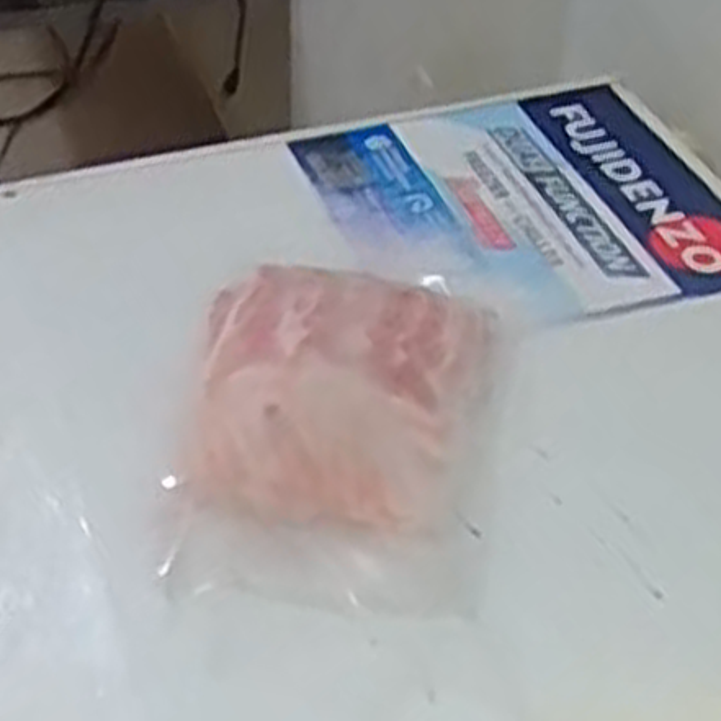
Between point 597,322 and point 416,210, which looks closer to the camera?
point 597,322

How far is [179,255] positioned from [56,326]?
0.103 metres

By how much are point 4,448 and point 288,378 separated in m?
0.200

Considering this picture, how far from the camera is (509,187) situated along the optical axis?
39.65 inches

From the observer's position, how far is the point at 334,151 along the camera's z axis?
103.9cm

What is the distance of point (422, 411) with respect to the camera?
77.1cm

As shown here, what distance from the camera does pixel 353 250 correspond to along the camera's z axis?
93.7cm

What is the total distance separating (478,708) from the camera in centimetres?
64.8

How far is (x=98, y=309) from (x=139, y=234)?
0.301 feet

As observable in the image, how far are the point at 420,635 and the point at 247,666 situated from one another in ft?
0.318

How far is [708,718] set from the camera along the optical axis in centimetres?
63.5

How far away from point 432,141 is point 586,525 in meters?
0.429

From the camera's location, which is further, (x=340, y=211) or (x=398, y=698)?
(x=340, y=211)

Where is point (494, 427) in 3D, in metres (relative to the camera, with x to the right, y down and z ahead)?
(0.085, 0.043, 0.791)

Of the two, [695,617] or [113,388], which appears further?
[113,388]

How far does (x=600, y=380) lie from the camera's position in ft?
2.737

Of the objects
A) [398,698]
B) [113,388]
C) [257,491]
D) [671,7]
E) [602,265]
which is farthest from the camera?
[671,7]

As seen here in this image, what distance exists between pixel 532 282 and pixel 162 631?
0.383 metres

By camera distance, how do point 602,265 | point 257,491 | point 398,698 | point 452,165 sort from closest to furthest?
point 398,698 → point 257,491 → point 602,265 → point 452,165

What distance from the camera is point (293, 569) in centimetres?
71.2

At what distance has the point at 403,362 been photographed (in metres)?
0.788

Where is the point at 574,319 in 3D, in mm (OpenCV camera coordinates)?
(149, -28, 880)

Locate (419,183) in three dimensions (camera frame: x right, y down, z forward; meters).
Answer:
(0.047, -0.140, 1.014)
